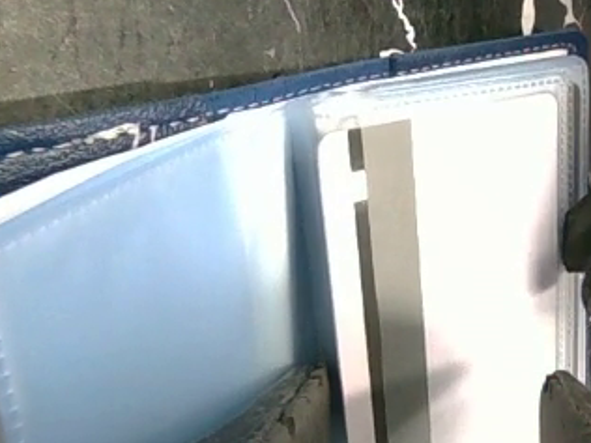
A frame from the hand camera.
**From where this photo was taken, how far away is the point at <474, 316>?
Options: 30 cm | 15 cm | 4 cm | 8 cm**
15 cm

**Compute the depth of the point at <81, 397> in camera coordinates.
Options: 11 cm | 3 cm | 22 cm | 6 cm**
11 cm

**Can you tell how far the point at <193, 408> is from the camera?
Options: 13 cm | 24 cm**
13 cm

**Work out how far the point at <490, 228> is from the camera's viewpoint.
Options: 15 cm | 3 cm | 5 cm | 9 cm**
15 cm

